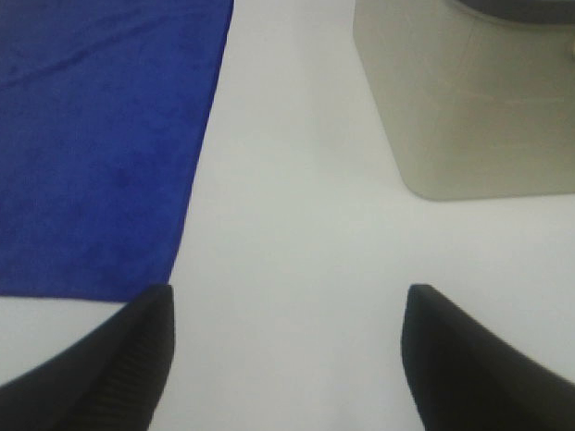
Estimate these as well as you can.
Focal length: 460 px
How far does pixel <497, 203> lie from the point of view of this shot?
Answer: The depth is 41.1 centimeters.
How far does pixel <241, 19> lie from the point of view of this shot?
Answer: The depth is 58.5 centimeters.
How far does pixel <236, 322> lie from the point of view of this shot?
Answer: The depth is 36.5 centimeters.
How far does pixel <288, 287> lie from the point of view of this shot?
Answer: The depth is 37.9 centimeters.
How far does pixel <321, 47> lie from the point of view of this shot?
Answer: The depth is 54.9 centimeters.
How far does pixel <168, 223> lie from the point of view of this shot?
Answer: The depth is 41.3 centimeters.
